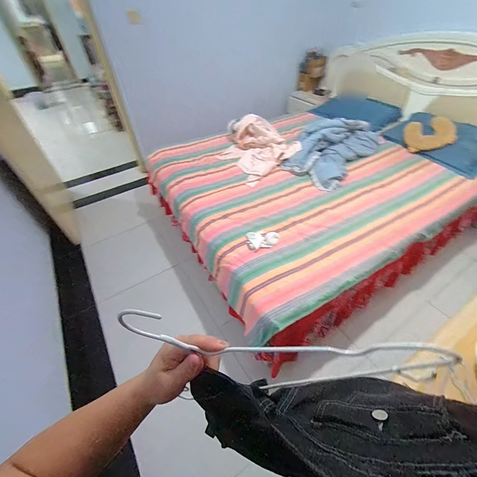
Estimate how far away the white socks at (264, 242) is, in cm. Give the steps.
Endpoints: (246, 241), (278, 240)
True size ≈ 16.1 cm
Size in pixels = √((278 − 246)² + (241 − 240)²) = 32 px
Focal length ≈ 240 px
Distance = focal length × true size ÷ size in pixels = 240 × 16.1 ÷ 32 = 120.8 cm
